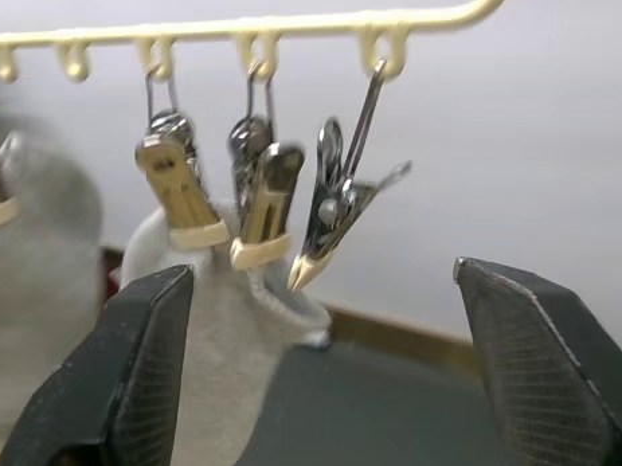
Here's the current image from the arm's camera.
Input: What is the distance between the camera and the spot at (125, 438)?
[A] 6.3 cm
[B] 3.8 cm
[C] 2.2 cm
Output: A
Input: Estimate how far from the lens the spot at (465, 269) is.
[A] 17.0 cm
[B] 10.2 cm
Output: B
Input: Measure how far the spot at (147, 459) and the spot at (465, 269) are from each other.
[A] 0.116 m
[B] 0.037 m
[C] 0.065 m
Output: C
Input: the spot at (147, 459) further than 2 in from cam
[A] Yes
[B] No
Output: A
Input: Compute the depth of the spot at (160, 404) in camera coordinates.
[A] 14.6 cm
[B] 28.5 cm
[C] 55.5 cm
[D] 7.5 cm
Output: D
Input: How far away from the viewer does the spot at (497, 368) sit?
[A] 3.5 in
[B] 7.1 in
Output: A
